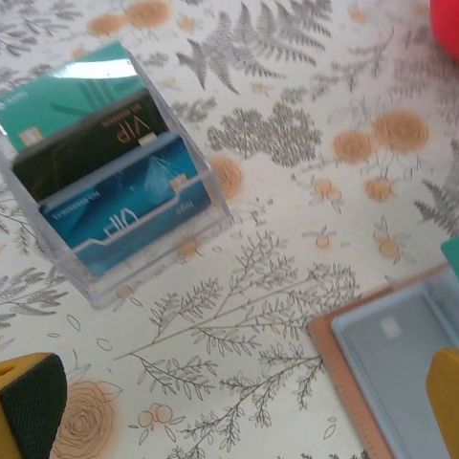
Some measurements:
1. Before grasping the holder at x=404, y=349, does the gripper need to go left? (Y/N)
N.
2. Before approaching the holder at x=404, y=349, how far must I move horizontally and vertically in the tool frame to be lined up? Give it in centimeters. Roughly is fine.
Right by 9 centimeters, then down by 8 centimeters.
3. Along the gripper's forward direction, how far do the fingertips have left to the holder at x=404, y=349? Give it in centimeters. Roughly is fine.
9 centimeters.
